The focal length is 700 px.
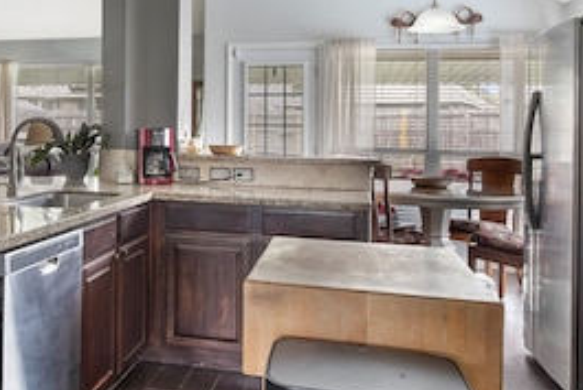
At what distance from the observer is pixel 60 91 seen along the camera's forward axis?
8.66 meters

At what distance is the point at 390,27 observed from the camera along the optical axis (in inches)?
266

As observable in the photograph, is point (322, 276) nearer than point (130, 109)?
Yes

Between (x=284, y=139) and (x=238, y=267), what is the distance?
360 cm

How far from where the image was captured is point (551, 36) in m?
3.68

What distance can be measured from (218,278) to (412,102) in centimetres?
396

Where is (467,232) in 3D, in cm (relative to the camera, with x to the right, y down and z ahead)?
(117, 23, 533)

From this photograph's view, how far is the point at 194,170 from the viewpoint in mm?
4022

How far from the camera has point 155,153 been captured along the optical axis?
12.3 feet

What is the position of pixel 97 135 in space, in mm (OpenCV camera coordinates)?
(-1085, -329, 3788)

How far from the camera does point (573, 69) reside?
3.36 meters

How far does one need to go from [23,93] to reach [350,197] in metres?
6.42

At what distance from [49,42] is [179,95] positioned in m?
5.40

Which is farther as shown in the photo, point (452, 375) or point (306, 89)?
point (306, 89)

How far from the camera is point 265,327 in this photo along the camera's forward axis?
1.76m

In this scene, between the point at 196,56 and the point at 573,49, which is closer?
the point at 573,49

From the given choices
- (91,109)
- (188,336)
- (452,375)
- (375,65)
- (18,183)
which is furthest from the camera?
(91,109)

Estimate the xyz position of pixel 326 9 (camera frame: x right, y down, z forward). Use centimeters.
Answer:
(32, -177, 674)

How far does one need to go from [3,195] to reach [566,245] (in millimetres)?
2491

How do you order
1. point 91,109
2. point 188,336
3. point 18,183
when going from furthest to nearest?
point 91,109, point 188,336, point 18,183

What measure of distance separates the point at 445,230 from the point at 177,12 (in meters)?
2.60

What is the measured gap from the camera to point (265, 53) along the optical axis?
22.5ft

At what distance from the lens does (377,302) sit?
5.68 ft
